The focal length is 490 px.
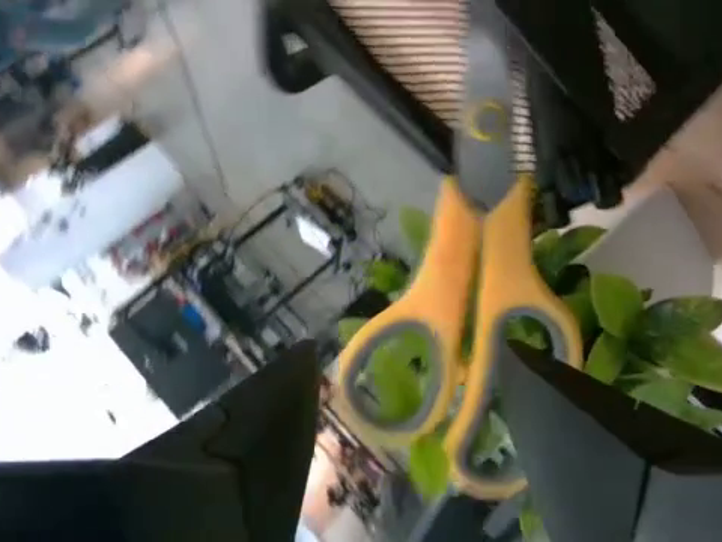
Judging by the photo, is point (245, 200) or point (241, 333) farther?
point (245, 200)

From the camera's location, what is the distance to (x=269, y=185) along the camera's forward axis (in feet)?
11.644

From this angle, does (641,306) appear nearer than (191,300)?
Yes

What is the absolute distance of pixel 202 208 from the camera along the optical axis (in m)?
4.509

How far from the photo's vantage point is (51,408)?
3.800 m

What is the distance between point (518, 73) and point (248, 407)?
0.111m

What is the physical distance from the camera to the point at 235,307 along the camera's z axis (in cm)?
290.9

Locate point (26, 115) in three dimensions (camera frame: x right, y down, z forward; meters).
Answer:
(-2.773, -1.290, 4.041)

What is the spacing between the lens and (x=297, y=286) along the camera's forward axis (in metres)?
3.383

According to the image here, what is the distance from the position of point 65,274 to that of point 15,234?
49.1 centimetres

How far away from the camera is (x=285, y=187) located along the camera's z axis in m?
3.209

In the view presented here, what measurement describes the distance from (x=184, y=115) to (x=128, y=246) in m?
1.360

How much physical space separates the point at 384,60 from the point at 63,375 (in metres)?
4.498

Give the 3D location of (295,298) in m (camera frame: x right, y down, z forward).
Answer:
(-0.457, 0.196, 3.422)

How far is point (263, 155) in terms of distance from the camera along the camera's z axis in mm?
3276

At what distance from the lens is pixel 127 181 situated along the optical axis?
4314 millimetres

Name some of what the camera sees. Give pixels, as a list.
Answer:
- yellow-handled scissors (445, 354)

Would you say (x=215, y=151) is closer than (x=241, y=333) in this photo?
No
